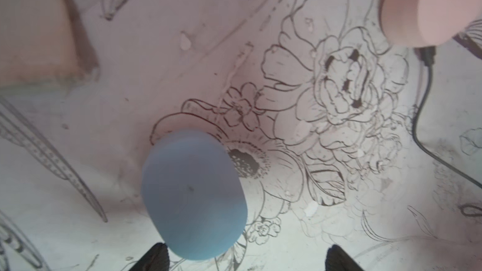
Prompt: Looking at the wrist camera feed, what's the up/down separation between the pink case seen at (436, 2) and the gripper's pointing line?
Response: 9.8 centimetres up

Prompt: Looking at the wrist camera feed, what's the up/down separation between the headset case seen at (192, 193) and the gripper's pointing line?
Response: 3.0 centimetres up

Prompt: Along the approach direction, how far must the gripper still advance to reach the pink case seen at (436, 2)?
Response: 6.3 centimetres

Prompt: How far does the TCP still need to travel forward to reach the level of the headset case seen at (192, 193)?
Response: 0.6 centimetres

